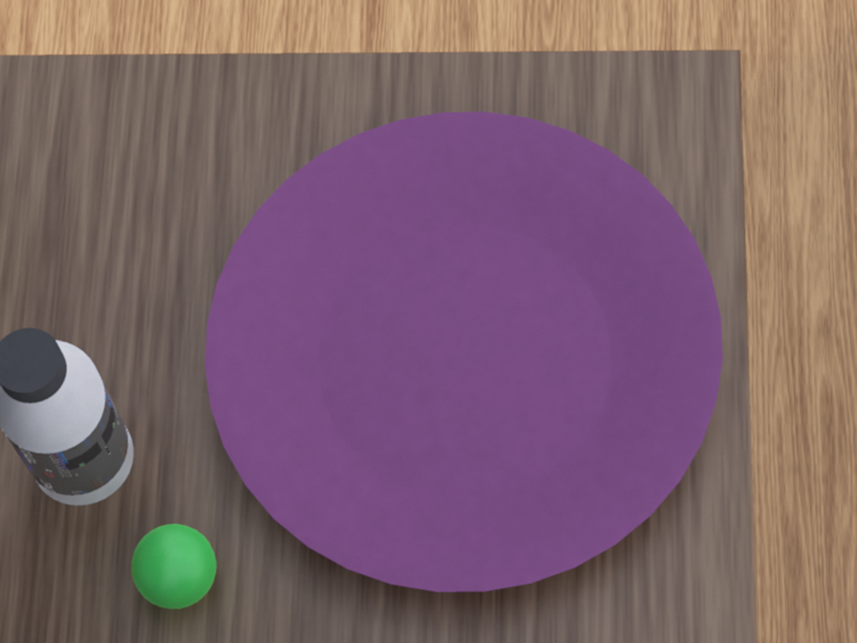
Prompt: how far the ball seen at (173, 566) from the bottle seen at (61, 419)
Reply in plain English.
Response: The ball seen at (173, 566) and the bottle seen at (61, 419) are 9 cm apart.

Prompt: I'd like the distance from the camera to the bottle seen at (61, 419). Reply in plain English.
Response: The bottle seen at (61, 419) is at a depth of 105 cm.

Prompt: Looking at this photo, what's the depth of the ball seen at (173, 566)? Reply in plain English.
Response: The distance between the lens and the ball seen at (173, 566) is 108 cm.

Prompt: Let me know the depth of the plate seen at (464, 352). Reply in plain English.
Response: The camera sees the plate seen at (464, 352) at a depth of 115 cm.

